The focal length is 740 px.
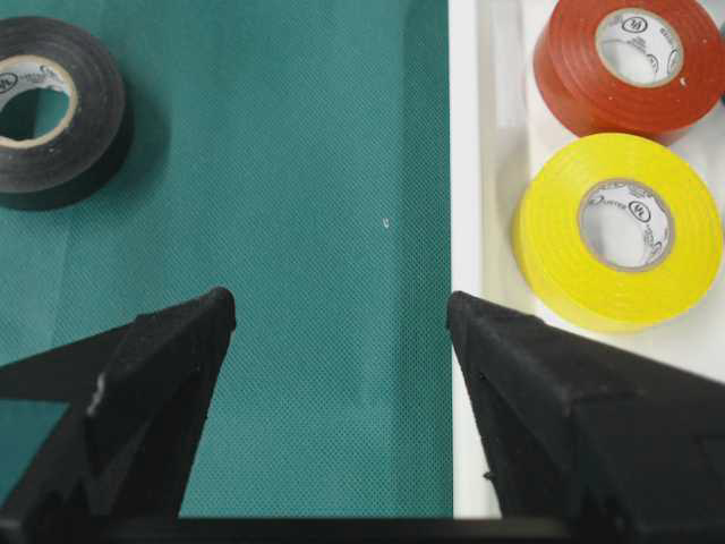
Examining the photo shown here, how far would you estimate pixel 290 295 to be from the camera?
27.0cm

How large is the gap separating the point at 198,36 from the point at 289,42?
3.6 centimetres

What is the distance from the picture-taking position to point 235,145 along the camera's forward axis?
0.284m

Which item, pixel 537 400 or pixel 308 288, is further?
pixel 308 288

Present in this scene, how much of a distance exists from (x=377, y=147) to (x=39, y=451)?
226mm

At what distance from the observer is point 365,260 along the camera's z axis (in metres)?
0.276

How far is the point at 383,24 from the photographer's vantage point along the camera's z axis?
0.304m

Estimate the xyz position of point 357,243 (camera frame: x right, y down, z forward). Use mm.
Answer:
(0, -15, 278)

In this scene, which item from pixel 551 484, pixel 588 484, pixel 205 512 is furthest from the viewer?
pixel 205 512

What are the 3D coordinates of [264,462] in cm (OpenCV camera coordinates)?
(-3.2, 6.2, 25.4)

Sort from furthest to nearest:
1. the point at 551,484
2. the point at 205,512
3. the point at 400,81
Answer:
the point at 400,81 > the point at 205,512 > the point at 551,484

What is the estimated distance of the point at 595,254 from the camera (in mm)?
262

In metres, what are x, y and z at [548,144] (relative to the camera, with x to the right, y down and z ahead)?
(0.076, -0.055, 0.295)

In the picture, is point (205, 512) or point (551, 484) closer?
point (551, 484)

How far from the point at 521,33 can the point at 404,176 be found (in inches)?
3.28

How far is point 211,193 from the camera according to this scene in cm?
27.8

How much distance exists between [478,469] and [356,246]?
0.318ft

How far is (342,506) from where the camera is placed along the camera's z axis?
0.826 ft

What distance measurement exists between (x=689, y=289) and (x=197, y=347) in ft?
0.647

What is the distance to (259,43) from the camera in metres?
0.297

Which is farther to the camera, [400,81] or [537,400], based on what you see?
[400,81]

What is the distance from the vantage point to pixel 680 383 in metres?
0.094

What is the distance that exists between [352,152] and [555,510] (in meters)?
0.195
